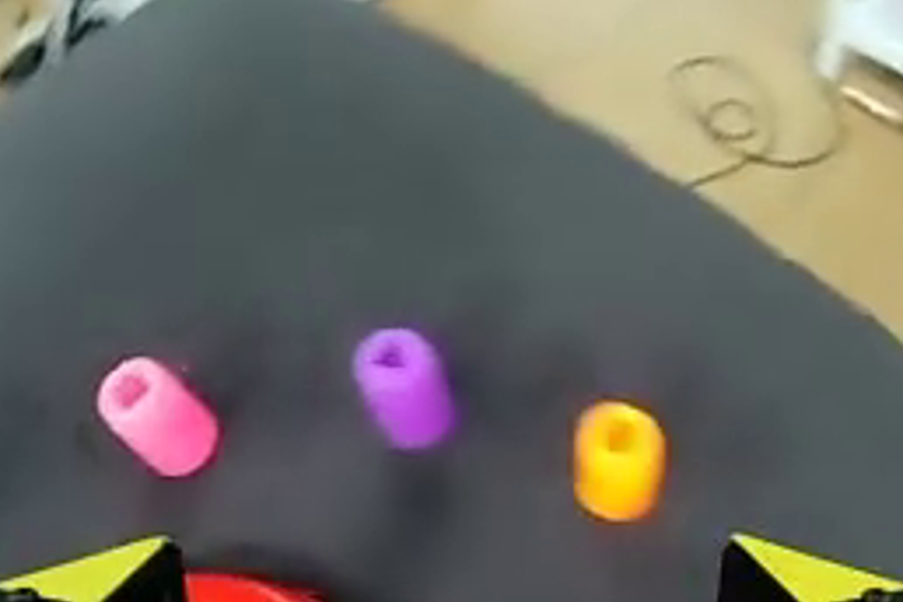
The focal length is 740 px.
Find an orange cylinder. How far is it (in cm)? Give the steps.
Location: (614, 439)
Edge pixels: (575, 462), (663, 462)
Apparent size = 663 - 575 = 88 px
Real size: about 3.4 cm
Distance = focal length * real size / apparent size = 740 * 3.4 / 88 = 28.6 cm
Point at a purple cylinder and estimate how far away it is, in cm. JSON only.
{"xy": [397, 369], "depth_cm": 30.3}
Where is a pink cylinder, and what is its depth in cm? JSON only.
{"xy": [148, 404], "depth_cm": 30.1}
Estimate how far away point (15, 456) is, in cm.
35.5
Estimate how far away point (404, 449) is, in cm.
33.5
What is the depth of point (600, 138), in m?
0.440
